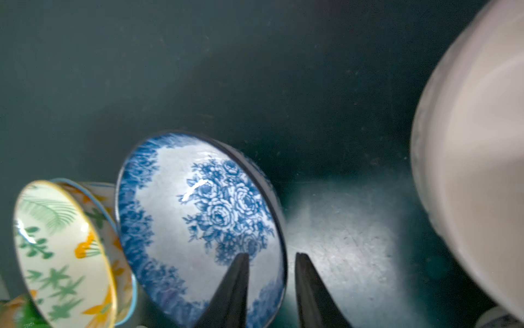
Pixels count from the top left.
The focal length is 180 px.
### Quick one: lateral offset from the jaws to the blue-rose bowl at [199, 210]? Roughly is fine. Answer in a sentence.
It comes to 47 mm left.

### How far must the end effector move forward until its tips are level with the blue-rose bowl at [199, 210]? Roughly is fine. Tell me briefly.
Still 40 mm.

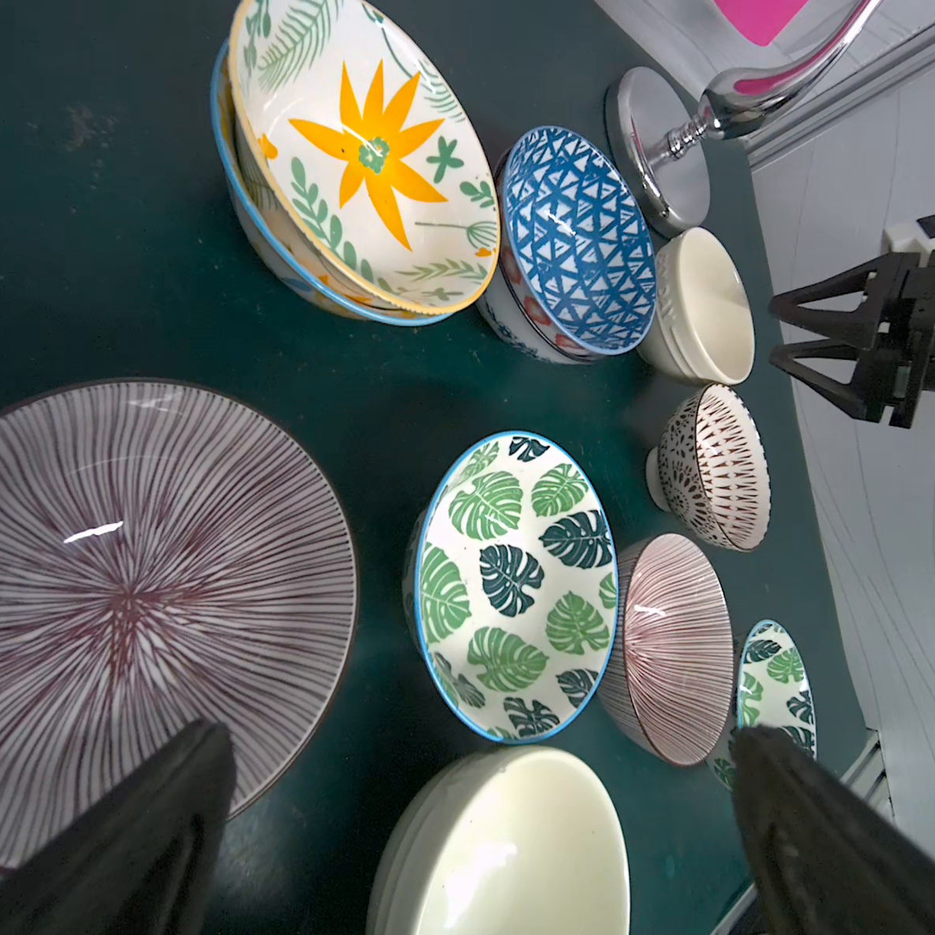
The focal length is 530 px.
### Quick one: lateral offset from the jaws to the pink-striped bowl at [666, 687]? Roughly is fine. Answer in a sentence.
It comes to 112 mm right.

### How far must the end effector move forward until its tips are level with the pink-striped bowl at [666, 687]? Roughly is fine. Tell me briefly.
Still 166 mm.

